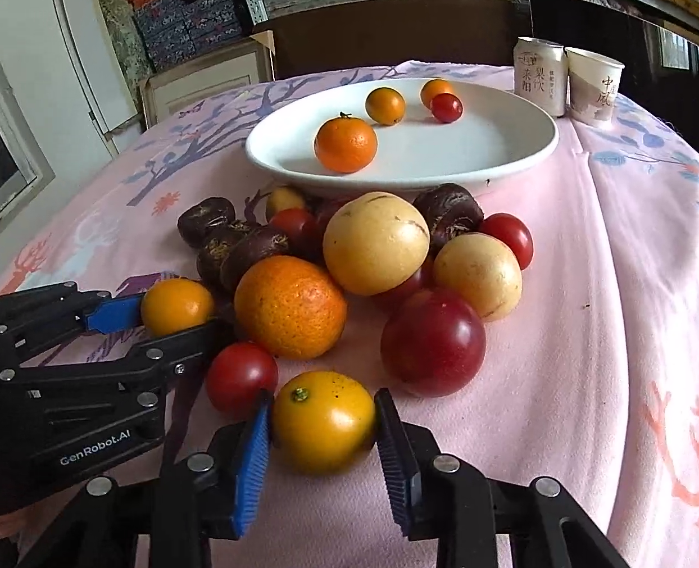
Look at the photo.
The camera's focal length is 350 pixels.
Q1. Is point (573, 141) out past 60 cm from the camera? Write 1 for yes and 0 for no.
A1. 0

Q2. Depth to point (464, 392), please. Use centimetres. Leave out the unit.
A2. 12.7

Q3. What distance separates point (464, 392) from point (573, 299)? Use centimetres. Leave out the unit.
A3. 7.8

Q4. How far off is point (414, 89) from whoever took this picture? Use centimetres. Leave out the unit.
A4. 33.6

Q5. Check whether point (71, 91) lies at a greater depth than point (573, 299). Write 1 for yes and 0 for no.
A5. 1

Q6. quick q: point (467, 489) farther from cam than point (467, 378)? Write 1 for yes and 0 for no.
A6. 0

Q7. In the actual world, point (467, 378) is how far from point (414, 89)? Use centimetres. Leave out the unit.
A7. 33.4

